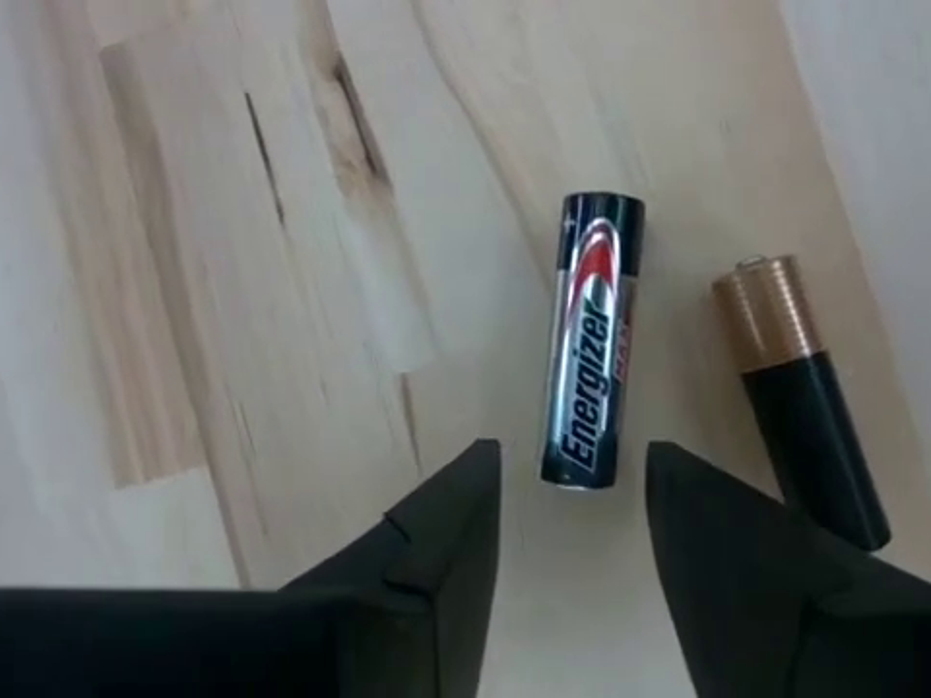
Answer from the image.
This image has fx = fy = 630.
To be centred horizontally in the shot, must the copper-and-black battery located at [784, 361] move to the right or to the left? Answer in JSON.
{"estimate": "left"}
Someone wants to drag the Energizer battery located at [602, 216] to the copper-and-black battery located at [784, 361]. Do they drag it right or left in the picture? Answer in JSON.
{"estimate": "right"}
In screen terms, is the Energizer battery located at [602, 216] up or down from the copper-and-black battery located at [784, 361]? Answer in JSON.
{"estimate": "up"}
